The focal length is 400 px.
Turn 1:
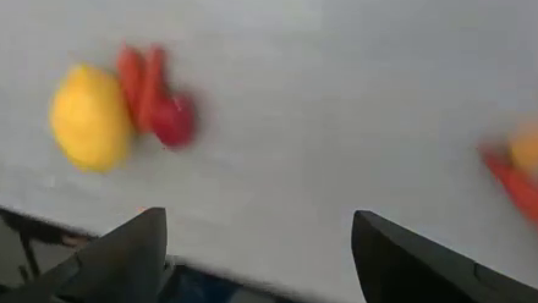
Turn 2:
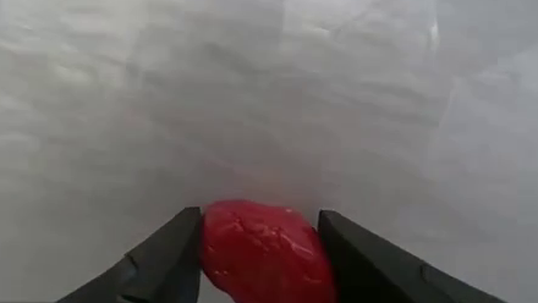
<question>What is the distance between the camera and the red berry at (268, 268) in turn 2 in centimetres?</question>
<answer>Somewhere near 8.6 centimetres.</answer>
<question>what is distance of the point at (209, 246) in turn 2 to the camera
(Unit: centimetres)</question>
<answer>Close to 8.9 centimetres.</answer>
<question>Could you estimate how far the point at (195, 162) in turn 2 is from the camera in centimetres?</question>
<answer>It's roughly 10.2 centimetres from the lens.</answer>
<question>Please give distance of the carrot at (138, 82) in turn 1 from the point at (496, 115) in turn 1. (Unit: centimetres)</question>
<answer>roughly 19.9 centimetres</answer>
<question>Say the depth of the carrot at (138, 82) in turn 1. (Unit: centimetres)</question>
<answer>Depth: 24.7 centimetres.</answer>
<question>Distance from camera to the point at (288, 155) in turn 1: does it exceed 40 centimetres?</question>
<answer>No.</answer>
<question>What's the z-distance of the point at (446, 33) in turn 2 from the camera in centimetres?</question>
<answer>I'd say 10.2 centimetres.</answer>
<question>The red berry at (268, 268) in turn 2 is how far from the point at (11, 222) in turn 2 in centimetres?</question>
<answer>Just about 7.1 centimetres.</answer>
